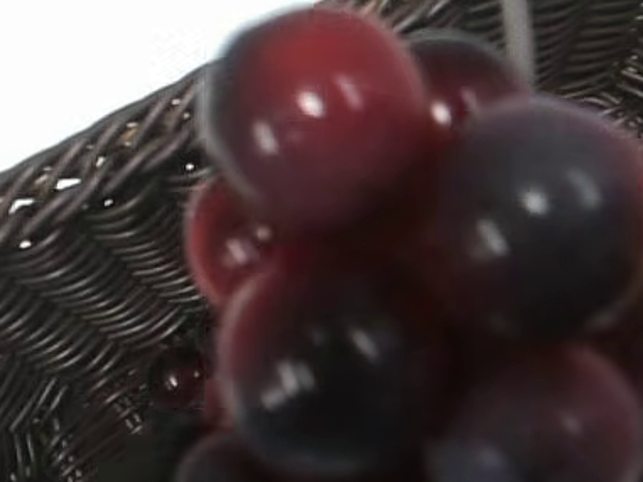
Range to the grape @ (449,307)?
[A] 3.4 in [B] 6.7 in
[A] 3.4 in
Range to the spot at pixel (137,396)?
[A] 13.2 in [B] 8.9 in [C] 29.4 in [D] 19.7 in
[B] 8.9 in
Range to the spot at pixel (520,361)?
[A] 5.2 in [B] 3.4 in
[B] 3.4 in
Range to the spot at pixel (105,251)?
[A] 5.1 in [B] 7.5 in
[B] 7.5 in
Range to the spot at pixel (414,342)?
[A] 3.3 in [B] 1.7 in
[A] 3.3 in
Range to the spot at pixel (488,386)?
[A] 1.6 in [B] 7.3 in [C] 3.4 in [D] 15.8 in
[C] 3.4 in
